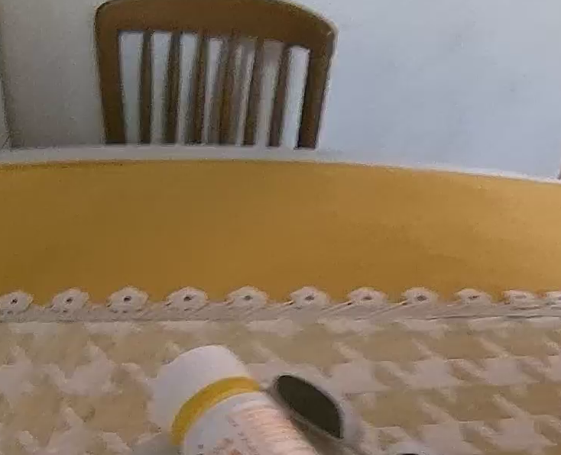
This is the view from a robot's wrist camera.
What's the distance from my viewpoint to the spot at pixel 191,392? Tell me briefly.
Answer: It's 8.6 inches away.
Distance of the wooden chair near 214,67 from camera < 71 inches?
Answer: Yes
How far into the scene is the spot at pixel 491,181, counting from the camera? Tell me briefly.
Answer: 18.8 inches from the camera.
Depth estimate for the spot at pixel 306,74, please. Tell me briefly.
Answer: Around 38.9 inches.
